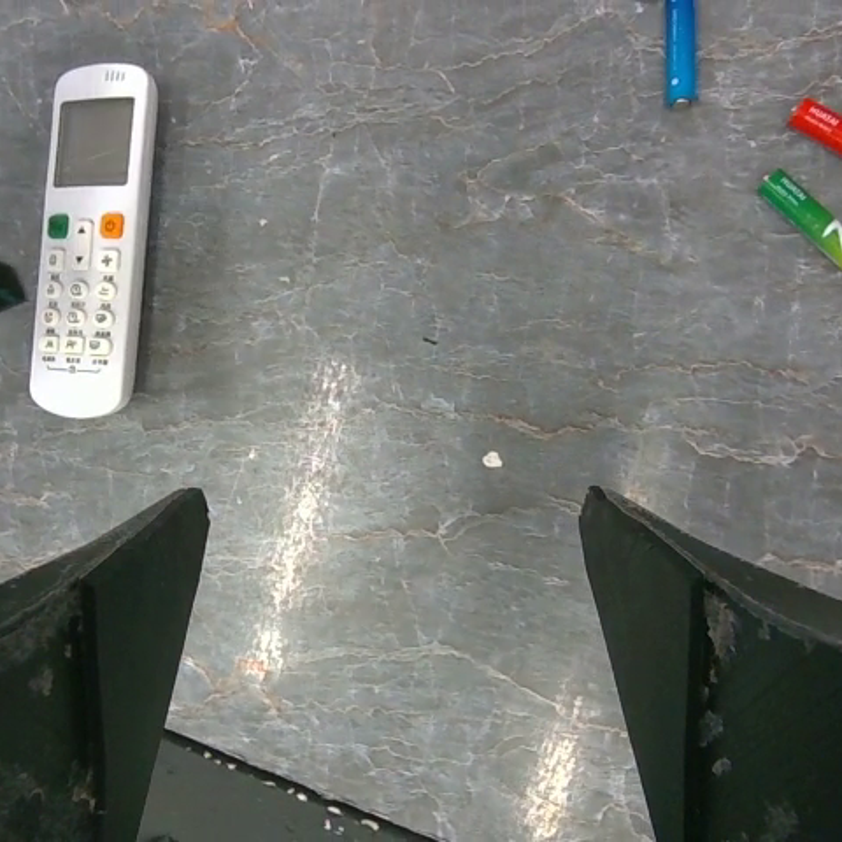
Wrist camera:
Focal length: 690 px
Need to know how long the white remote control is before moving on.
Around 14.6 centimetres
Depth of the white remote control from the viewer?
Around 27.8 centimetres
